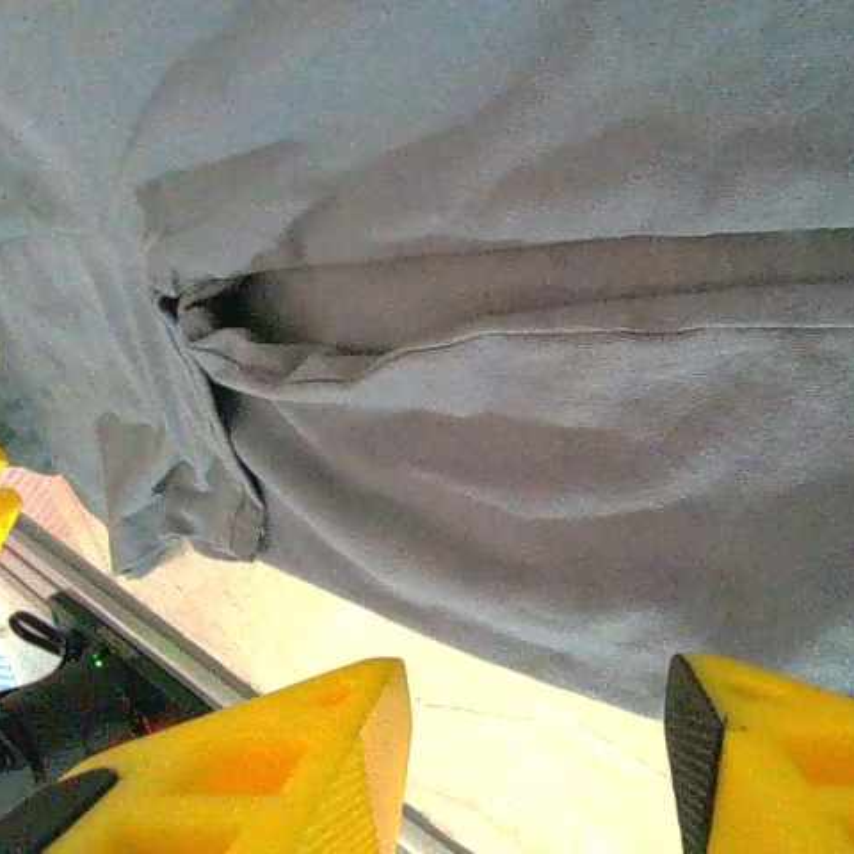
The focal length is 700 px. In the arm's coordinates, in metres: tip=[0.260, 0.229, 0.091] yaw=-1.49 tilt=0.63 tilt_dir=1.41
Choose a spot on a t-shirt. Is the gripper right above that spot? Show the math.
T-shirt: at (643, 356)
Spot straight below the gripper: (736, 504)
Gap right in the image ≈ -0.021 m
Gap up in the image ≈ 0.031 m
Image right, in the arm's axes = (cos(yaw), sin(yaw)) = (cos(-1.49), sin(-1.49)) = (0.081, -0.997)
Image up, in the arm's axes = (-sin(yaw), cos(yaw)) = (0.997, 0.081)
Move = gap right * image right + gap up * image up = -0.021 * (0.081, -0.997) + 0.031 * (0.997, 0.081) = (0.029, 0.023) m
Goal = tip + move = (0.260, 0.229) + (0.029, 0.023) = (0.289, 0.252) m
Distance to move = sqrt(0.029^2 + 0.023^2) = 0.037 m
Lined up (within 0.02 m)? 0.037 >= 0.02, so no
